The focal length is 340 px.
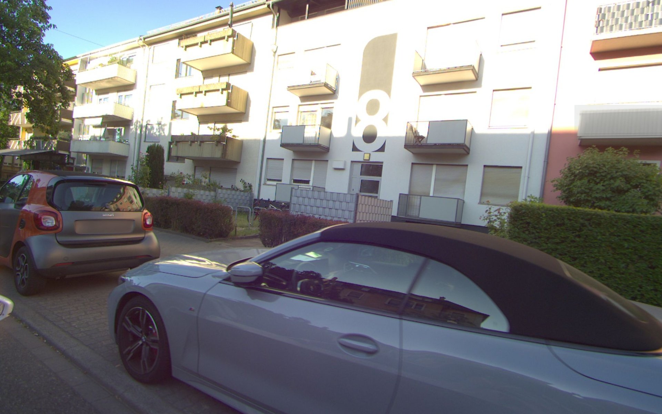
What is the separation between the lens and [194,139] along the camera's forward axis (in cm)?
1963

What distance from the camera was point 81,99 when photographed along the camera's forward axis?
3092 centimetres

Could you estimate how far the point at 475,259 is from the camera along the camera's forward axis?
175 cm

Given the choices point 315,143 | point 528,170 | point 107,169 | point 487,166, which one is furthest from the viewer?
point 107,169

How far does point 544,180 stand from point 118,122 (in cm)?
2948

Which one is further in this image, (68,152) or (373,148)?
(68,152)

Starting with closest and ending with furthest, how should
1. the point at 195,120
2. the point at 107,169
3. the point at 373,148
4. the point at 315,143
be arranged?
1. the point at 373,148
2. the point at 315,143
3. the point at 195,120
4. the point at 107,169

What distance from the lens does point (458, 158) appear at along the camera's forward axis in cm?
1337

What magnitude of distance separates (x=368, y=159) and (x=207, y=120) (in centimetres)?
1185

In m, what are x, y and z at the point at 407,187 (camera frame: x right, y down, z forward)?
(3.19, -1.19, 14.44)

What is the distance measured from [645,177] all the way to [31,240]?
39.9ft

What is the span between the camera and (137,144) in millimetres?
25664

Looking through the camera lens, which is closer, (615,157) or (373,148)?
(615,157)

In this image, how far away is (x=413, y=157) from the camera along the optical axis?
564 inches

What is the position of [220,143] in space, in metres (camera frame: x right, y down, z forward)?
(-6.14, -3.83, 18.71)

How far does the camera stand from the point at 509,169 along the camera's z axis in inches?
493

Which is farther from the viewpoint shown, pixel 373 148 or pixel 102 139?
pixel 102 139

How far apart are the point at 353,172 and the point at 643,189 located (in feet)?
33.5

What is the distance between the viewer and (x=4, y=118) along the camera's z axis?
37770 millimetres

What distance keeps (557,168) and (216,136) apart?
15793mm

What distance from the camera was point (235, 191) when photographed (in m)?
18.1

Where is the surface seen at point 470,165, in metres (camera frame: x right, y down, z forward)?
(5.29, -1.89, 13.10)

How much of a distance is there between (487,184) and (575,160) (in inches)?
134
